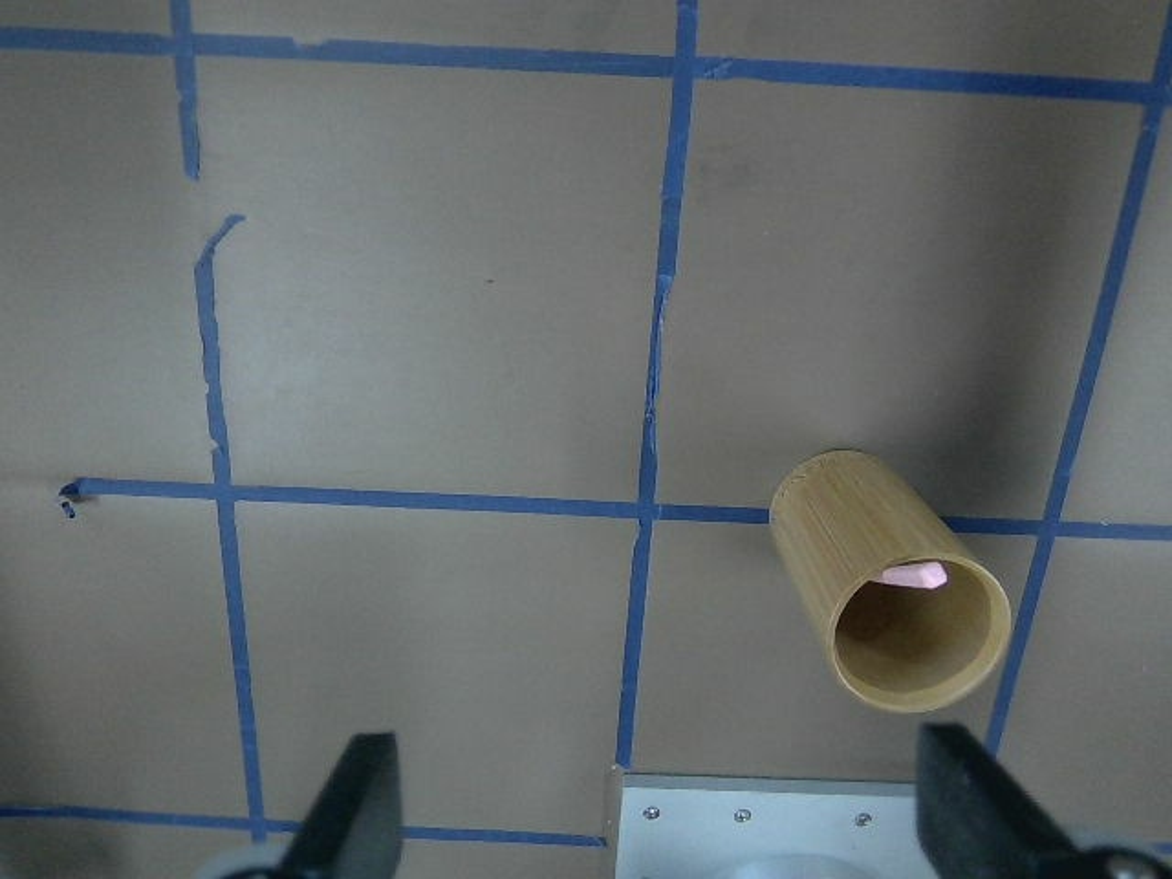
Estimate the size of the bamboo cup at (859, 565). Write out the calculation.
Actual size ≈ 14.3 cm
Endpoints: (783, 482), (972, 689)
Size in pixels = sqrt((972 - 783)^2 + (689 - 482)^2) = 280 px
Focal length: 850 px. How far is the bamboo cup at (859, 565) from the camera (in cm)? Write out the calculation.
Distance from the camera = focal length * actual size / size in pixels = 850 * 14.3 / 280 = 43.4 cm
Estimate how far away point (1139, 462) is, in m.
0.485
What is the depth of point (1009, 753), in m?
0.553
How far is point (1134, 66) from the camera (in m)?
0.416
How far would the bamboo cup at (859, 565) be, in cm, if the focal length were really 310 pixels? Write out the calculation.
Distance from the camera = focal length * actual size / size in pixels = 310 * 14.3 / 280 = 15.8 cm
